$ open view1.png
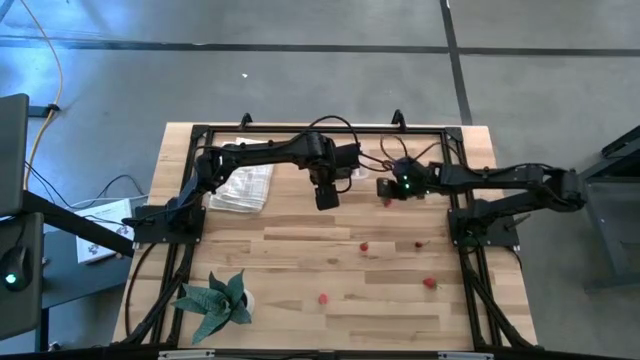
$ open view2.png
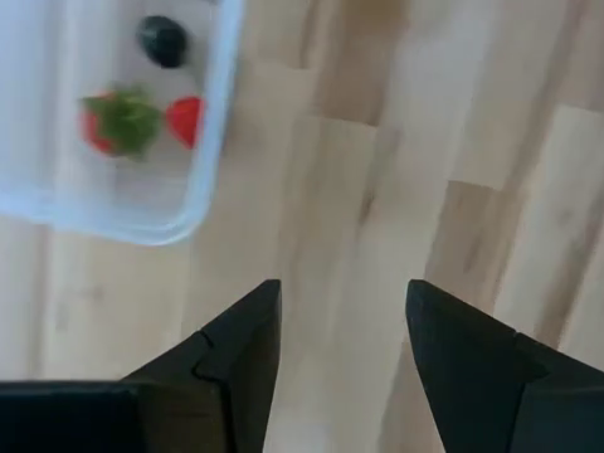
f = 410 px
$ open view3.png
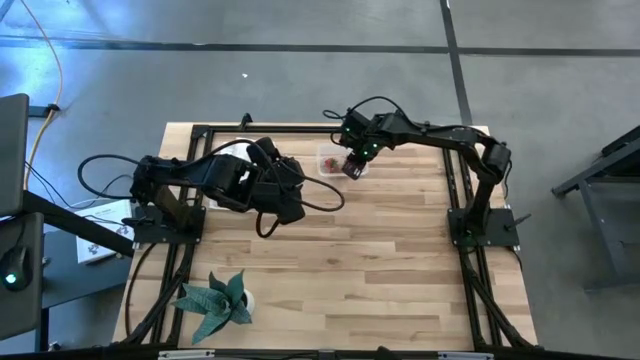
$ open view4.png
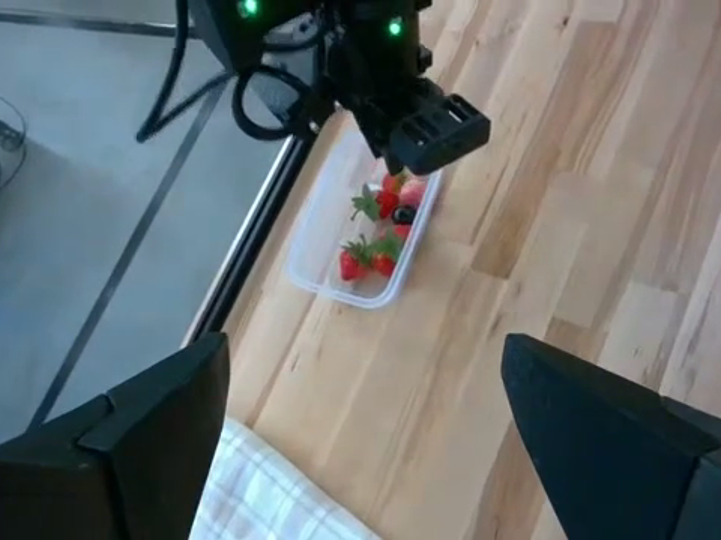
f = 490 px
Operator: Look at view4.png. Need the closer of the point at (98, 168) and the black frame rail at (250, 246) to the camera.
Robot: the black frame rail at (250, 246)
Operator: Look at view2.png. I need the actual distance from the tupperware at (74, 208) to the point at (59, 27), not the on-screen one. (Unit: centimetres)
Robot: 10 centimetres
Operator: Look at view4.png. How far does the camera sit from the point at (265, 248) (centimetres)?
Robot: 56 centimetres
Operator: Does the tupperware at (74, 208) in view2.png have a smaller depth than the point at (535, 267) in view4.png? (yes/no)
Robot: yes
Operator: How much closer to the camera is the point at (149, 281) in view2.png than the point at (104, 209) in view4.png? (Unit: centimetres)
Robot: 187 centimetres
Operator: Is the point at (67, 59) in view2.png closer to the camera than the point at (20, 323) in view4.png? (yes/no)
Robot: yes
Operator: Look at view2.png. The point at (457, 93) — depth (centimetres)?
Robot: 21 centimetres
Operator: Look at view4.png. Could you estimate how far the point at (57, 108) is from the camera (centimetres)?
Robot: 259 centimetres
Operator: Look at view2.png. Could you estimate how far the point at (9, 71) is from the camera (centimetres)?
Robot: 23 centimetres
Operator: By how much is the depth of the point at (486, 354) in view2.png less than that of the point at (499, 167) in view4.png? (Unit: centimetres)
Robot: 43 centimetres
